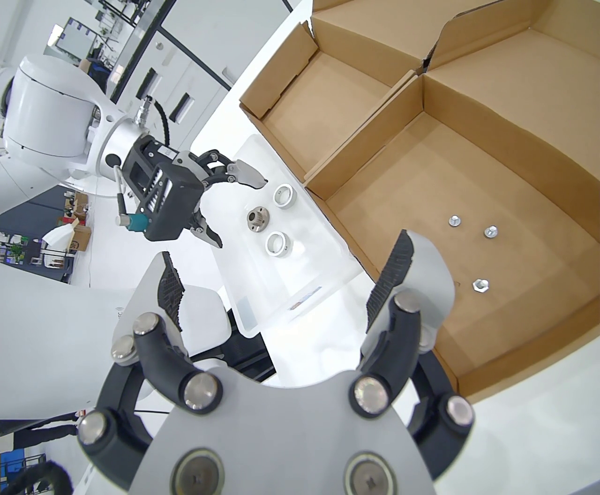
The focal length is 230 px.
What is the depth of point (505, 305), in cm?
23.0
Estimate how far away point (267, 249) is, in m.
0.441
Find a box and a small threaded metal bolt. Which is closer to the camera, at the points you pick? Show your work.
Box: at (82, 234), depth ≈ 359.0 cm
Small threaded metal bolt: at (490, 232), depth ≈ 24.9 cm
Comparison: 24.9 < 359.0
Closer to the camera: small threaded metal bolt
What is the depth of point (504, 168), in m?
0.255
